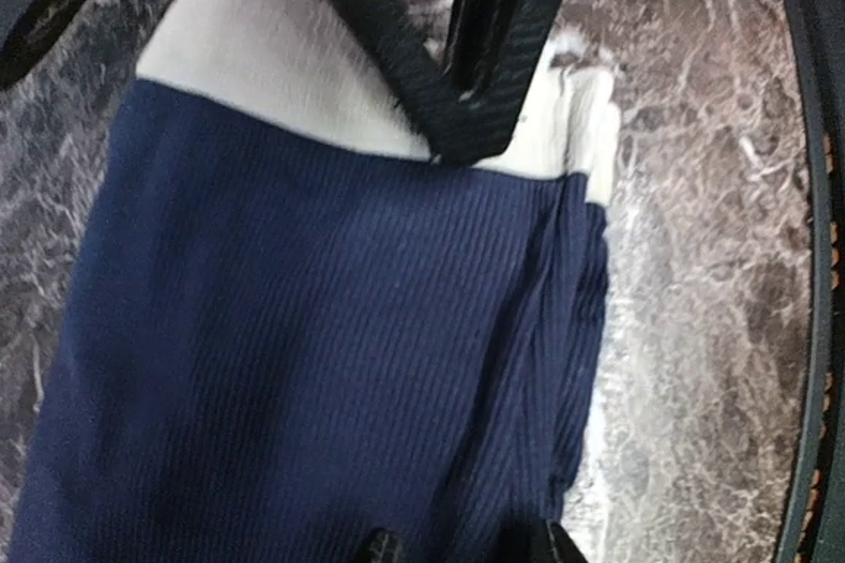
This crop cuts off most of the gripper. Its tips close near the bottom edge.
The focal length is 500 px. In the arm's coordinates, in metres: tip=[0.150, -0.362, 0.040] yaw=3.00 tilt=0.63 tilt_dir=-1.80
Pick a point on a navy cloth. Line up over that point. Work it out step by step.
Navy cloth: pixel (326, 344)
Where the gripper would land: (464, 533)
Offset right in the picture ≈ -0.030 m
Offset up in the picture ≈ 0.043 m
Picture right, in the arm's axes = (cos(yaw), sin(yaw)) = (cos(3.00), sin(3.00)) = (-0.990, 0.141)
Picture up, in the arm's axes = (-sin(yaw), cos(yaw)) = (-0.141, -0.990)
Move = offset right · picture right + offset up · picture up = -0.030 · (-0.990, 0.141) + 0.043 · (-0.141, -0.990) = (0.024, -0.047) m
New position = tip + move = (0.150, -0.362) + (0.024, -0.047) = (0.174, -0.409) m
Distance to move = √(0.024² + (-0.047)²) = 0.053 m
Already lined up (within 0.02 m)? 0.053 ≥ 0.02, so no
